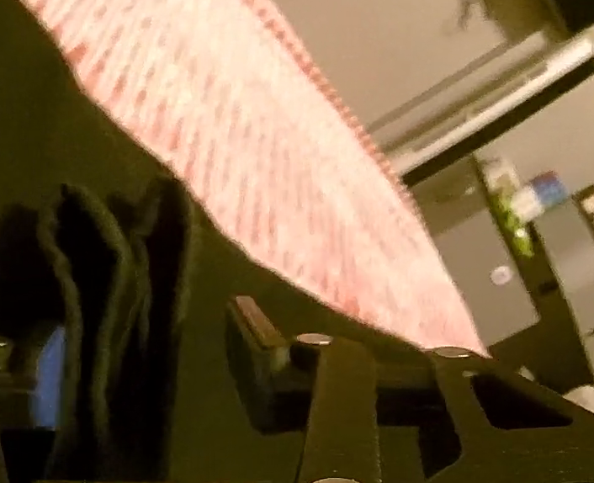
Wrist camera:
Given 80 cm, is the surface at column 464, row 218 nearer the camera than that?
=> no
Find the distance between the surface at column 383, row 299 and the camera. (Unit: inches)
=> 17.8 in
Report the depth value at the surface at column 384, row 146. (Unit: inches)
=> 74.8 in
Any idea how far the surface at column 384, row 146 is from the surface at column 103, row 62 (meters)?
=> 1.692 m
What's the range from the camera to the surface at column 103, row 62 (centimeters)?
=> 25.8 cm
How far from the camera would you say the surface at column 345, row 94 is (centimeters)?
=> 195.0 cm
